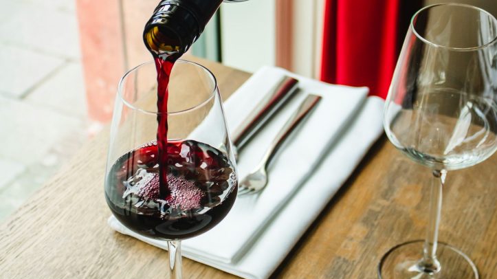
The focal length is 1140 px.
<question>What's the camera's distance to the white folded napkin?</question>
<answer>1059mm</answer>
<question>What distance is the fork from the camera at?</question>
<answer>1105mm</answer>
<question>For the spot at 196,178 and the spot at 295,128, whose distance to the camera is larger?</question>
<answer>the spot at 295,128</answer>
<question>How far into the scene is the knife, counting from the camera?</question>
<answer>1129mm</answer>
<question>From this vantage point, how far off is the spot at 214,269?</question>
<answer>980mm</answer>
